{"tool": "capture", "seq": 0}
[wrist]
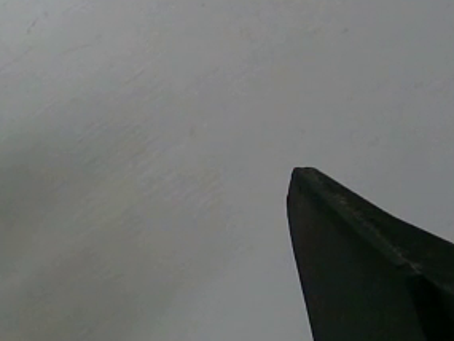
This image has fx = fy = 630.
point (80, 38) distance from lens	0.34 meters
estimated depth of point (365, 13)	0.42 meters
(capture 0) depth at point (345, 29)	0.42 meters
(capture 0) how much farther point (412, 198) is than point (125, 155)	0.10 meters
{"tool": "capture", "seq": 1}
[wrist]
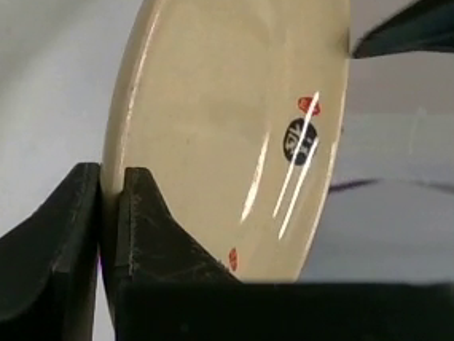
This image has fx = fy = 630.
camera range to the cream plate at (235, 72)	0.20 meters
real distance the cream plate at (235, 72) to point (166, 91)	0.04 meters
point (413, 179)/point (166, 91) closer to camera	point (166, 91)
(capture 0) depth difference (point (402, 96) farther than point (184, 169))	0.06 meters
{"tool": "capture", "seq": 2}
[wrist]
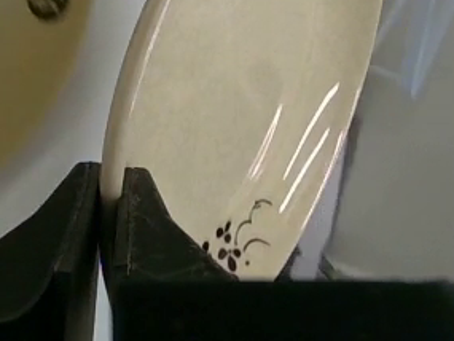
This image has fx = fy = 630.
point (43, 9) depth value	0.22 meters
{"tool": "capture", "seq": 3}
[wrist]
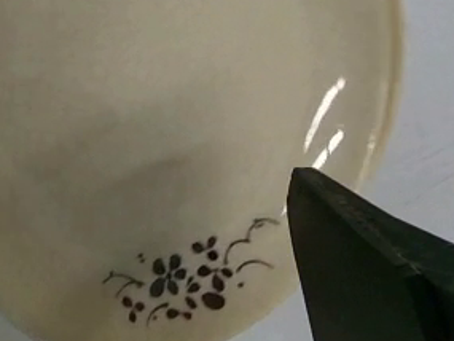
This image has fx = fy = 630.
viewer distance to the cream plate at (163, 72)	0.19 meters
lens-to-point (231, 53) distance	0.20 meters
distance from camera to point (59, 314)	0.18 meters
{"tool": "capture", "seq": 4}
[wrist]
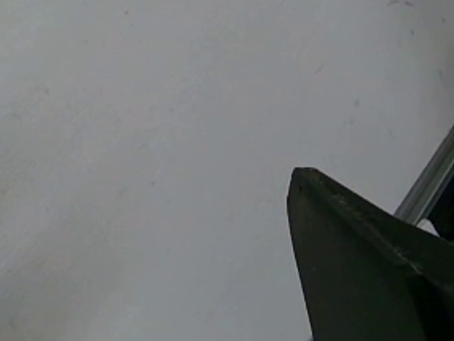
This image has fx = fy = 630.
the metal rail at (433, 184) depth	0.61 meters
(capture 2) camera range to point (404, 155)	0.96 meters
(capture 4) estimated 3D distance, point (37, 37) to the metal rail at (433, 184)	0.41 meters
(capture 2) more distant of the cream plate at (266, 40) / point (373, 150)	point (373, 150)
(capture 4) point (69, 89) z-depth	0.38 meters
